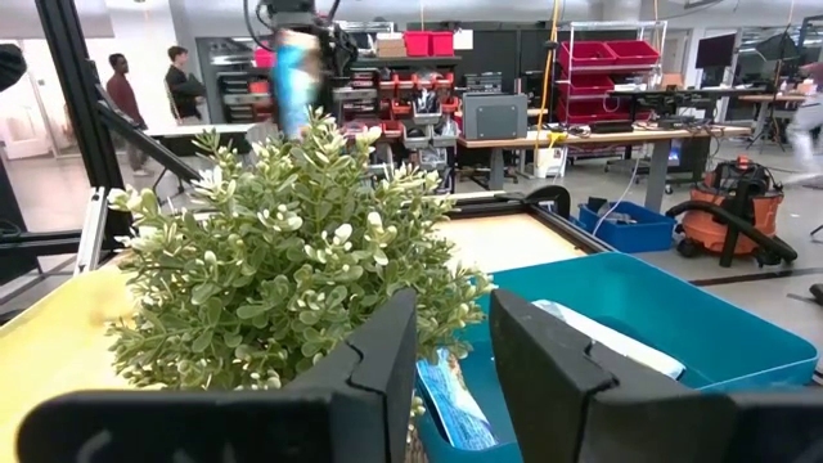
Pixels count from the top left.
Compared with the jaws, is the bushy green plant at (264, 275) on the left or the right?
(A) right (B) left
(B)
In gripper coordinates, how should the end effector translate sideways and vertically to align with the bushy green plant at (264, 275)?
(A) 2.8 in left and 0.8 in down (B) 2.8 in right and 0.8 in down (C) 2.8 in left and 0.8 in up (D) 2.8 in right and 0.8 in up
(A)
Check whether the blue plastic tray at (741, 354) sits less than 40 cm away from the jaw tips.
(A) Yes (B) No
(A)
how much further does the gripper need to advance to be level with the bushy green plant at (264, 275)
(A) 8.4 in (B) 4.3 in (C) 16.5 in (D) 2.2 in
(D)
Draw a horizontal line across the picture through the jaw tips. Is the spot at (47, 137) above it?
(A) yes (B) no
(A)
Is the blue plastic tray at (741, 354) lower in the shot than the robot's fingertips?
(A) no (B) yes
(B)
